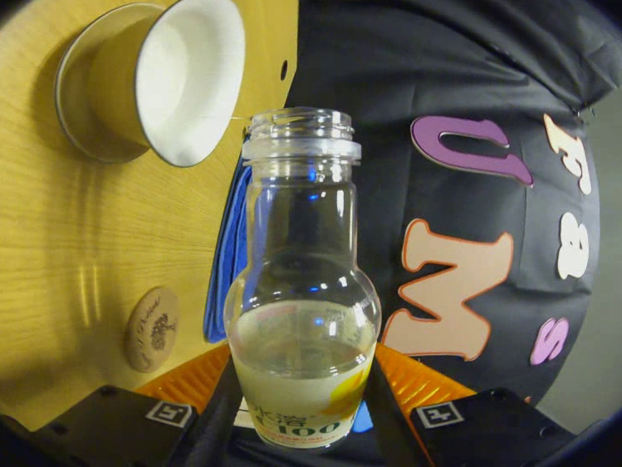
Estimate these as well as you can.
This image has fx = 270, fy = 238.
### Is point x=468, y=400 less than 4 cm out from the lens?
No

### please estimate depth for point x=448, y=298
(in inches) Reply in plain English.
The camera sees point x=448, y=298 at a depth of 20.7 in.

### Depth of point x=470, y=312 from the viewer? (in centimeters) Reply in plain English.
The camera is separated from point x=470, y=312 by 51.9 cm.

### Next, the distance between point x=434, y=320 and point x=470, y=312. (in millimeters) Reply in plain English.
A straight line from point x=434, y=320 to point x=470, y=312 would be 99 mm long.

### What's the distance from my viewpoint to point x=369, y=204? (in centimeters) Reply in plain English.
Looking through the camera, point x=369, y=204 is about 56.4 cm away.

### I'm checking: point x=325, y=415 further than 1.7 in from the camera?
Yes

